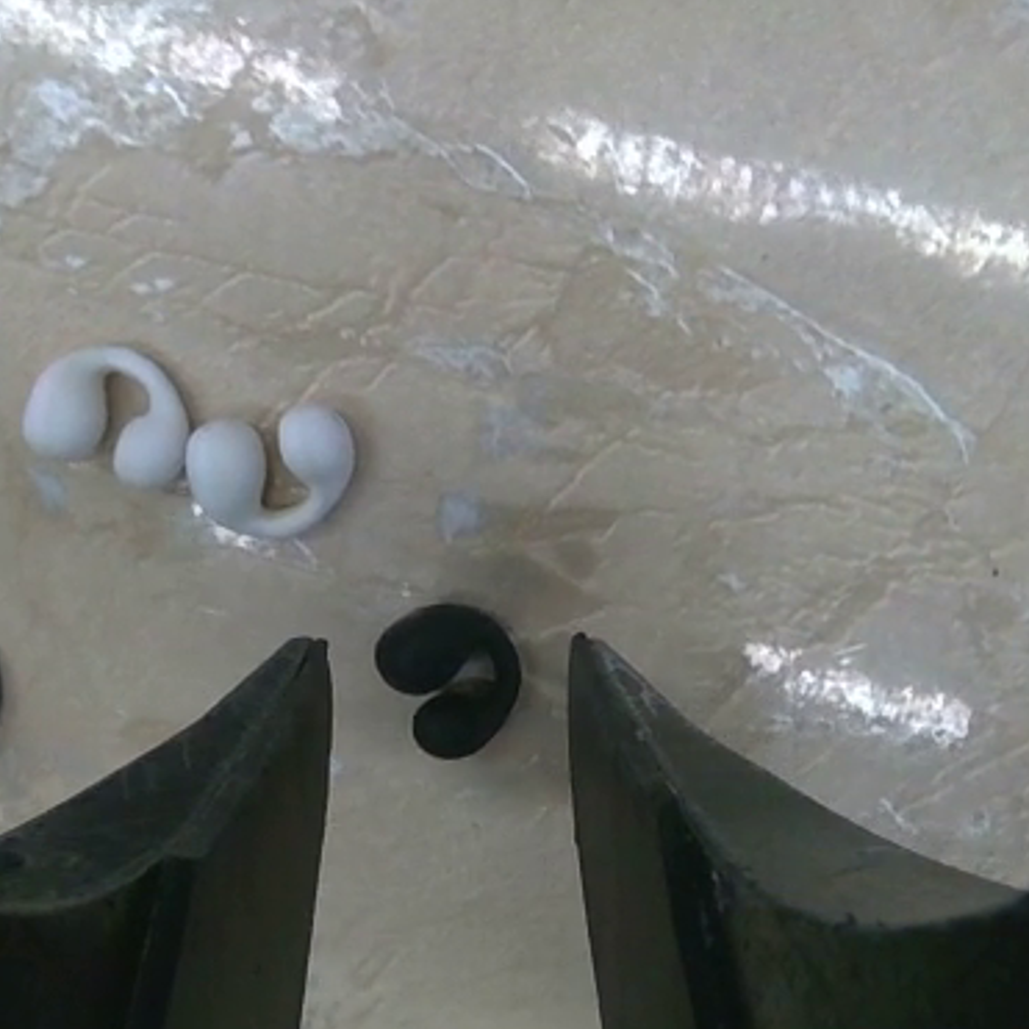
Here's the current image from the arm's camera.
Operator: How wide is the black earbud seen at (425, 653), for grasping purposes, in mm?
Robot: 18 mm.
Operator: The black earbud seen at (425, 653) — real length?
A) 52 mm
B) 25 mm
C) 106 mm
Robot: B) 25 mm
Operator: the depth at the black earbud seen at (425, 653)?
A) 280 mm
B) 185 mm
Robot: B) 185 mm
